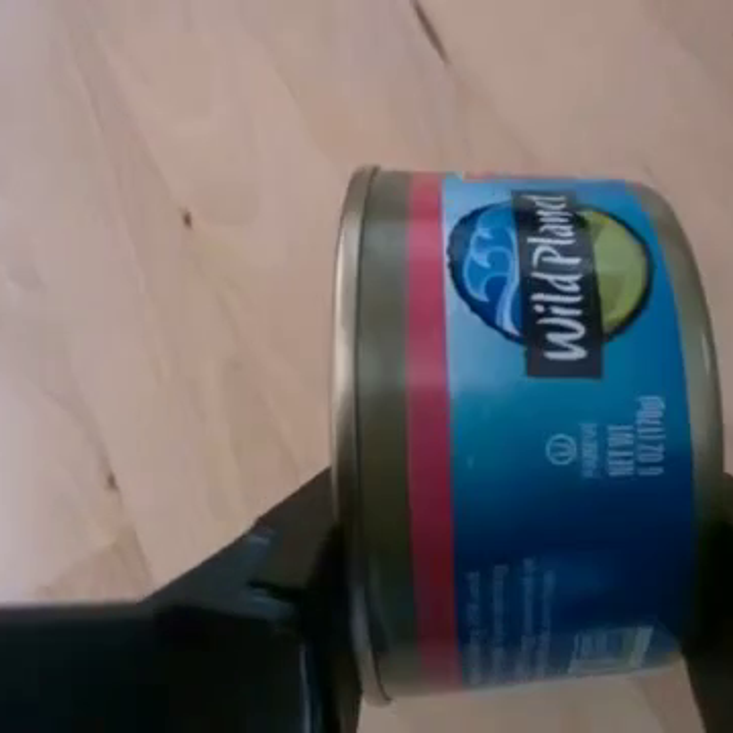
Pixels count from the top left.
Q1. What's the biggest dimension of the blue-and-red labelled tin seen at [528, 438] (cm)? A rough figure will do. Write numbers in words.
A1. seven centimetres

Q2. gripper aperture needed for the blue-and-red labelled tin seen at [528, 438] (cm)? A rough figure will do. Write numbers in words.
A2. four centimetres

Q3. How far into the scene is the blue-and-red labelled tin seen at [528, 438], counting from the camera (cm)? A rough figure will do. Write numbers in words.
A3. seven centimetres

